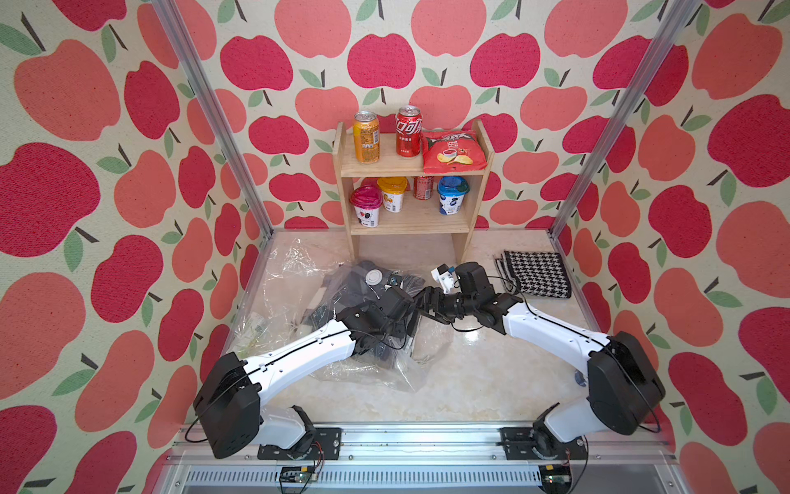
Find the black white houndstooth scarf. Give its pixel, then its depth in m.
(545, 273), 1.042 m
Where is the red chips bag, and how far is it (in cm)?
(444, 151), 76.3 cm
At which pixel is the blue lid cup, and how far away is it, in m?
(452, 190), 0.910 m
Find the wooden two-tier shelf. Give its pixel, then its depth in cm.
(422, 216), 98.6 cm
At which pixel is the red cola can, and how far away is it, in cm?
(409, 119), 73.2 cm
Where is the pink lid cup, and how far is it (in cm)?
(366, 199), 87.4 cm
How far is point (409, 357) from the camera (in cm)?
87.5
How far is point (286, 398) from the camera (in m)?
0.830
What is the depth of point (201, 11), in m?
0.726
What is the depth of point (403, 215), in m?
0.994
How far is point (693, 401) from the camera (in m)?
0.692
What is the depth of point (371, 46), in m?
0.795
